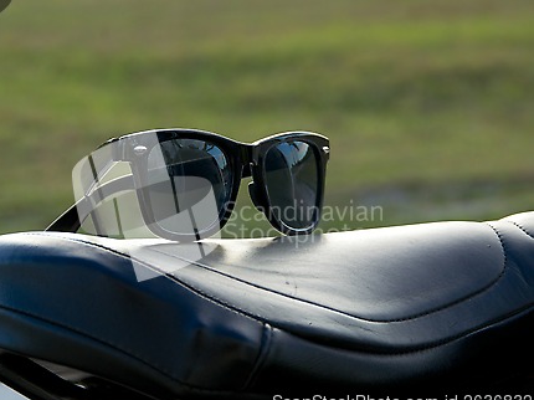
> How far is the sunglasses @ (196, 184) away from the spot at (255, 257) in inches?
around 2.1 in
> Estimate the distance from the camera to the sunglasses frame. (Unit: inches)
around 42.4 in
> Estimate the camera's range to the sunglasses lens @ (188, 185). (Unit: inches)
around 41.6 in
> Tell me the distance between the sunglasses lens @ (188, 185) and the sunglasses temple arm @ (90, 205). (Unit: inches)
around 3.3 in
> Give me the range from the camera to the sunglasses @ (196, 184). (Unit: inches)
around 41.8 in
> At what distance from the camera does the spot at (255, 257) appear in inches?
around 41.4 in
> Tell me which of the spot at (286, 174) and the spot at (275, 349) sits nearer to the lens.
the spot at (275, 349)
